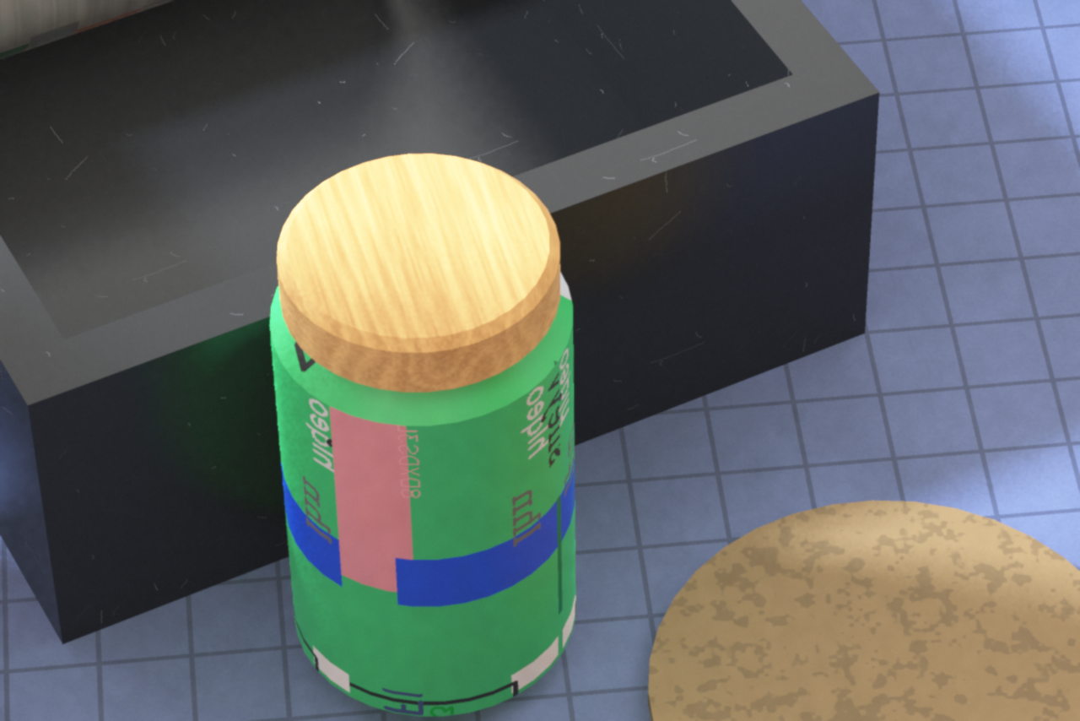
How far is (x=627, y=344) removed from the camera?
3.062ft

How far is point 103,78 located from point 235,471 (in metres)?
0.167

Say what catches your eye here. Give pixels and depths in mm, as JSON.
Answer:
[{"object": "jar", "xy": [426, 433], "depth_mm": 824}]

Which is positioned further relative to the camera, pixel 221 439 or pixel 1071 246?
pixel 1071 246

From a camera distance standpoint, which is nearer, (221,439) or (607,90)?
(221,439)

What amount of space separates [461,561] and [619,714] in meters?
0.063

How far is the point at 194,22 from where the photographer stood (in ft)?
3.429

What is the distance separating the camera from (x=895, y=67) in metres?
1.035

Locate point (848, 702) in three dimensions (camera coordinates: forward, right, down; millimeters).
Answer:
(890, 65, 72)

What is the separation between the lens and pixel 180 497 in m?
0.897

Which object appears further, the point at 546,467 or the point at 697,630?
the point at 697,630

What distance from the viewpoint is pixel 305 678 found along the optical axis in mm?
902

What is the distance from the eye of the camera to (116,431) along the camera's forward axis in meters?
0.873

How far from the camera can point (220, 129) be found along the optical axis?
1.018 m

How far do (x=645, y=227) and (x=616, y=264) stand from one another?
0.035 ft

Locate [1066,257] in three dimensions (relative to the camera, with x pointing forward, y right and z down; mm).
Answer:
(988, 123, -24)

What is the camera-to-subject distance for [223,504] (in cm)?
90.4
